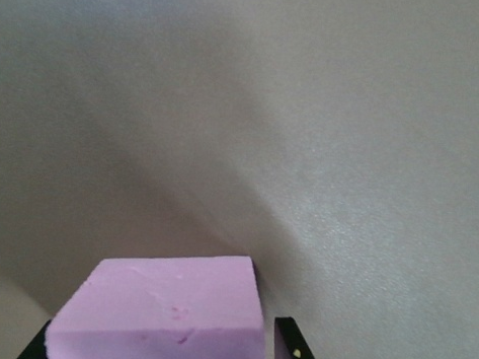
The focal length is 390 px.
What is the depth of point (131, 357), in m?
0.105
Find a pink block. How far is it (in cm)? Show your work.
Location: (156, 344)
Endpoints: (47, 344), (263, 340)
Apparent size = √((263 - 47)² + (344 - 340)²) = 216 px
Actual size ≈ 5.9 cm
Depth = focal length × actual size / apparent size = 390 × 5.9 / 216 = 10.7 cm
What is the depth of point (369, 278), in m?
0.163
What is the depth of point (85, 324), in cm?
10.8
